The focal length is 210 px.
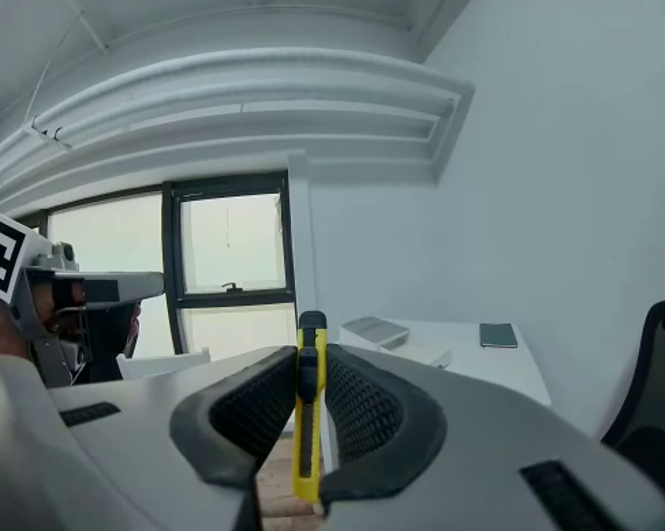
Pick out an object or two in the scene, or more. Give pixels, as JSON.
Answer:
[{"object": "utility knife", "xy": [310, 437]}]

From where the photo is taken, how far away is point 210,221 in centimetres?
134.3

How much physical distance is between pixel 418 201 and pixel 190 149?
154.3 cm

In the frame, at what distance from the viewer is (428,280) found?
1.362m

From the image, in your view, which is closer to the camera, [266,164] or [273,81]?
[273,81]

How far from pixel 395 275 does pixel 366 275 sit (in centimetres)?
19.6

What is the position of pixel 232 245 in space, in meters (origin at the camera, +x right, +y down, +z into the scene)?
(-0.723, -0.140, 1.390)

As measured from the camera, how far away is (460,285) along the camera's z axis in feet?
4.042

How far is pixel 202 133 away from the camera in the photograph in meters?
0.997

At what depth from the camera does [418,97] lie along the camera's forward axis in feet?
3.060

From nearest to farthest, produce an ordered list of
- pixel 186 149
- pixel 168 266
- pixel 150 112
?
pixel 150 112 → pixel 186 149 → pixel 168 266

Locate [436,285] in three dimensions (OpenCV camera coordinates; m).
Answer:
(0.722, 0.151, 1.376)

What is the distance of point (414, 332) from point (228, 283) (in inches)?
49.26

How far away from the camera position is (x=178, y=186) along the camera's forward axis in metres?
1.205

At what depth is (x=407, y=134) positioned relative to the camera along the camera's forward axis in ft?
4.230

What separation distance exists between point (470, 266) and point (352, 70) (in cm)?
124.2

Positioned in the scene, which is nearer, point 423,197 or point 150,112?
point 150,112

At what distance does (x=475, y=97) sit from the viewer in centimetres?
81.7
